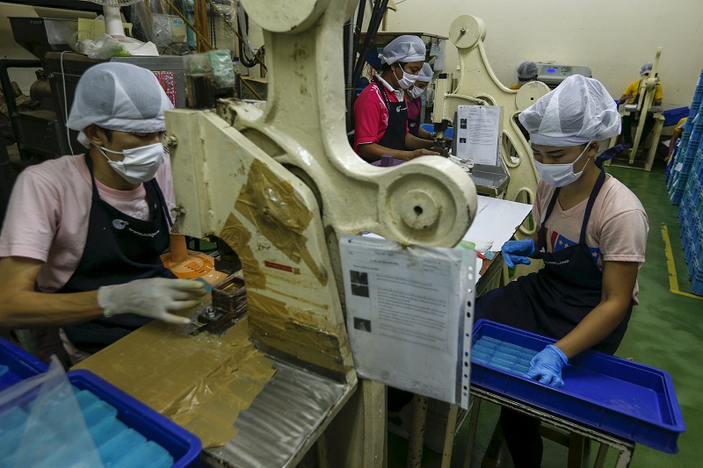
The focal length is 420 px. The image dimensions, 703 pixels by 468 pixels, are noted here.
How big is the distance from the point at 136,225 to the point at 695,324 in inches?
153

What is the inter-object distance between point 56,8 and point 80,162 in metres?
2.61

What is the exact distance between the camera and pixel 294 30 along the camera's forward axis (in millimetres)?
865

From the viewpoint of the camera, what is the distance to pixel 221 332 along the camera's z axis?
132cm

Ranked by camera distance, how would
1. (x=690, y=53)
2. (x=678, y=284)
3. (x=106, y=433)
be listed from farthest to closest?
(x=690, y=53) > (x=678, y=284) > (x=106, y=433)

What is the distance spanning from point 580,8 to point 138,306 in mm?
8906

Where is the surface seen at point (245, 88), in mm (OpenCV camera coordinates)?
(-1026, -1414, 4102)

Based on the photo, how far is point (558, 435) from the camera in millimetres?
1875

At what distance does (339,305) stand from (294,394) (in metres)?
0.26

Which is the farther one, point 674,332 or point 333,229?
point 674,332

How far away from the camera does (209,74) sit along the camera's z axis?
1019mm

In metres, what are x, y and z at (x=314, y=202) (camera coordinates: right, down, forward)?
(-0.08, -0.07, 0.95)

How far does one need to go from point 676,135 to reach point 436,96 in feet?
18.2

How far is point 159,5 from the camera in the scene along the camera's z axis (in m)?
3.15

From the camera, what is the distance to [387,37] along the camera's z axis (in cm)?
534

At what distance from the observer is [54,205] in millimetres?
1297

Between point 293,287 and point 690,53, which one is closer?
point 293,287

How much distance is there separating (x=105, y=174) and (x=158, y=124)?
27cm

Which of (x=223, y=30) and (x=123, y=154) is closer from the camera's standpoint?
(x=123, y=154)

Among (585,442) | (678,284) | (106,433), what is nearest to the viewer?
(106,433)

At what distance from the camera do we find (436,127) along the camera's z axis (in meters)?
3.15

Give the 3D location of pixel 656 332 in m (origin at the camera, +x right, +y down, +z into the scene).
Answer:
(2.26, 0.73, 3.13)

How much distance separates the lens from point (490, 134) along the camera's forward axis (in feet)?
9.28
